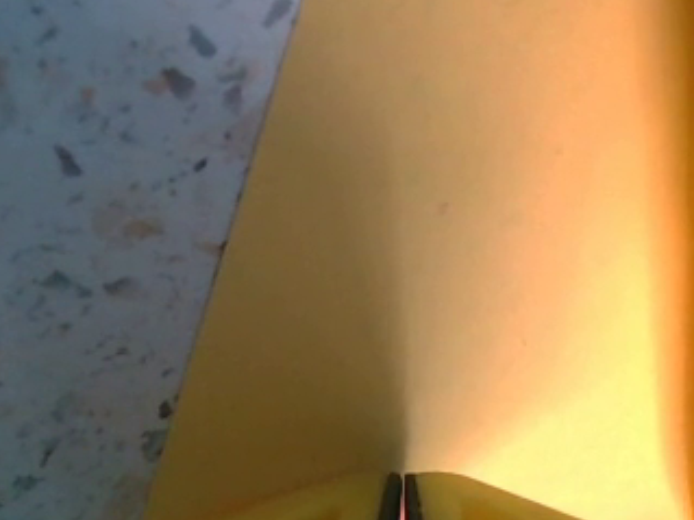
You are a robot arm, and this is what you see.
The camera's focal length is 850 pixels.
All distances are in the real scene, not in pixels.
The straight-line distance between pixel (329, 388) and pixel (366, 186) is 2.1 cm.
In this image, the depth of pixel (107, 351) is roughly 6.6 cm.
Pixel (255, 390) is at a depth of 7.6 cm.
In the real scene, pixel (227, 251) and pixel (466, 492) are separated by 3.4 cm, point to point.
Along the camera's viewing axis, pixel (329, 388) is 8.1 cm out.
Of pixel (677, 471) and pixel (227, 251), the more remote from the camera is pixel (677, 471).
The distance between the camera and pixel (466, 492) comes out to 8.2 cm.
